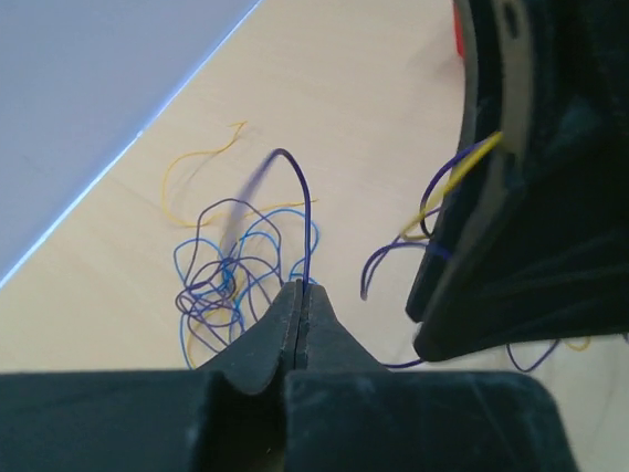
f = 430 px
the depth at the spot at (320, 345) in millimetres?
Approximately 89 millimeters
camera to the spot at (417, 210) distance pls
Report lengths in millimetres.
Approximately 356 millimeters
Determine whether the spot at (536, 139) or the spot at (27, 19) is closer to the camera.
The spot at (536, 139)
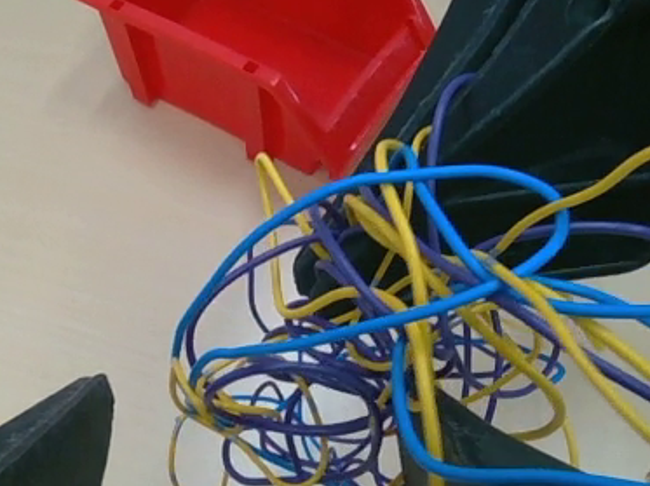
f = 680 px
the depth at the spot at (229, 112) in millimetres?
Approximately 409 millimeters
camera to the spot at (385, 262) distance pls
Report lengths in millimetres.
Approximately 143 millimeters
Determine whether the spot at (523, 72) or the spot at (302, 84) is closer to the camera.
The spot at (523, 72)
